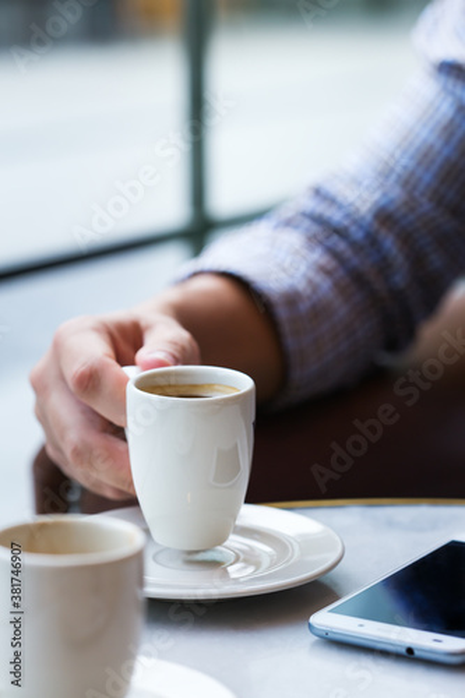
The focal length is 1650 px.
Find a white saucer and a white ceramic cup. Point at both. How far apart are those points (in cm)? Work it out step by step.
White saucer: pixel (242, 557), depth ≈ 81.4 cm
White ceramic cup: pixel (190, 453), depth ≈ 78.0 cm
Gap across the image ≈ 5.9 cm
Depth gap = 81.4 - 78.0 = 3.4 cm
Total distance = sqrt(gap across the image^2 + depth gap^2) = sqrt(5.9^2 + 3.4^2) = 6.8 cm
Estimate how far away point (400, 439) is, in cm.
113.5
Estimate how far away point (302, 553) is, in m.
0.81
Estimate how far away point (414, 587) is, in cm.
77.8
